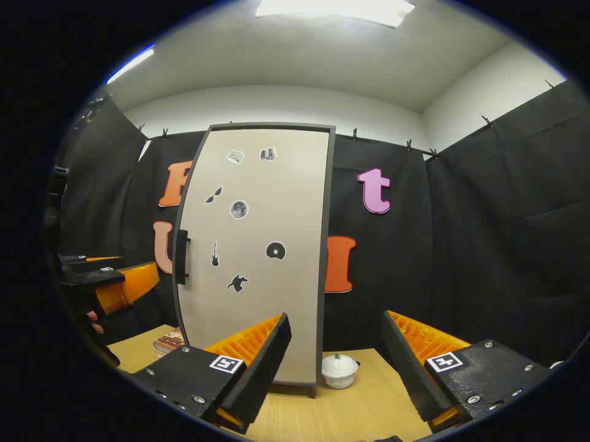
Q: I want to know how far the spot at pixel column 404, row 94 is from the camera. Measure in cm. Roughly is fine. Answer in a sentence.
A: The spot at pixel column 404, row 94 is at a depth of 152 cm.
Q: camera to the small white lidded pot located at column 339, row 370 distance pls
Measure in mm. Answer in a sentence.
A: Measured from the camera, the small white lidded pot located at column 339, row 370 is 471 mm away.
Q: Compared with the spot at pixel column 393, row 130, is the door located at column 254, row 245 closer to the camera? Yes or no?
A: yes
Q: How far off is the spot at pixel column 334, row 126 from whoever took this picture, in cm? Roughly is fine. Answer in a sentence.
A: In this image, the depth of the spot at pixel column 334, row 126 is roughly 55 cm.
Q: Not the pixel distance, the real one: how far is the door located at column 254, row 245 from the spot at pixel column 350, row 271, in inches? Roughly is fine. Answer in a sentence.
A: Between the door located at column 254, row 245 and the spot at pixel column 350, row 271, the distance is 26 in.
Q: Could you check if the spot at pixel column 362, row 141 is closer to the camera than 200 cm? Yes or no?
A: yes
